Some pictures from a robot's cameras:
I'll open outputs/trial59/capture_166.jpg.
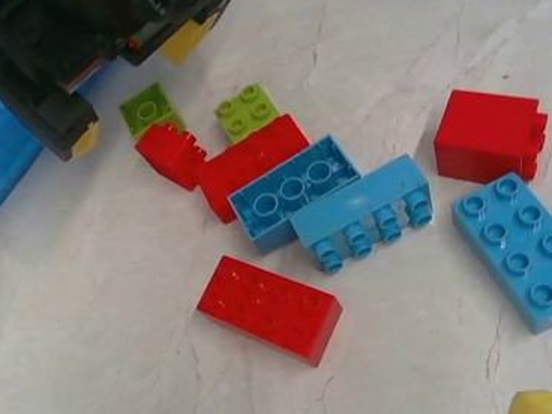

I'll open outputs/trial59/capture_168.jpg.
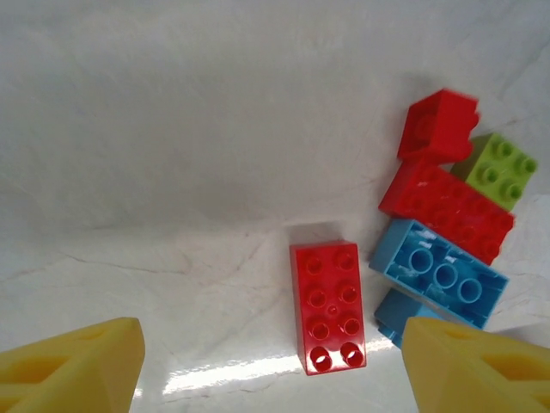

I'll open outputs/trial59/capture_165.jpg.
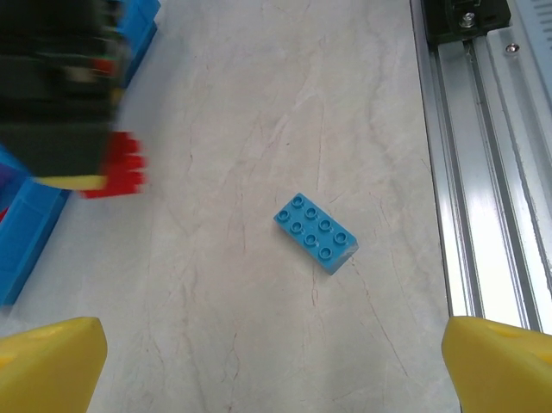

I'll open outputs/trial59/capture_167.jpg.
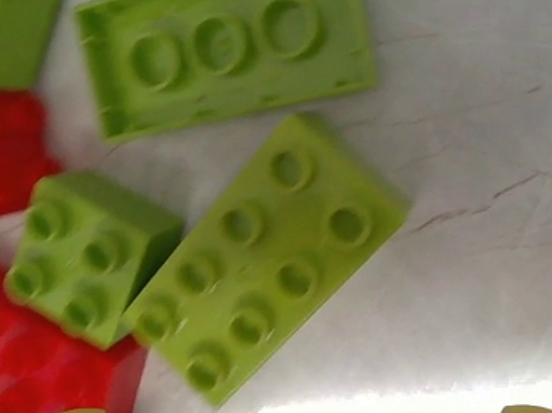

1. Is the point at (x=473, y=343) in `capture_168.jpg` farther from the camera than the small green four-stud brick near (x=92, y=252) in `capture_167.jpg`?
no
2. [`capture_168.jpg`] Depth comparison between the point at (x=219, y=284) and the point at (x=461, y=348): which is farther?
the point at (x=219, y=284)
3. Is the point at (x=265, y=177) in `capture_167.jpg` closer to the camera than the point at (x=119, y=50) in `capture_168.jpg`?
yes
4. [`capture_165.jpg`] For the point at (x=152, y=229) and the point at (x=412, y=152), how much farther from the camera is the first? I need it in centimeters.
approx. 5 cm
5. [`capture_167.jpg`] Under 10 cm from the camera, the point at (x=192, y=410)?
no
